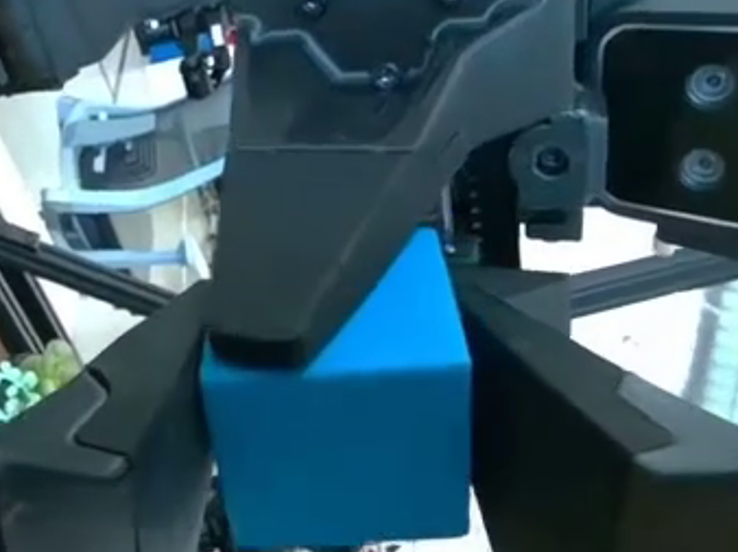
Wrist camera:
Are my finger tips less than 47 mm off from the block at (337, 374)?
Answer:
Yes
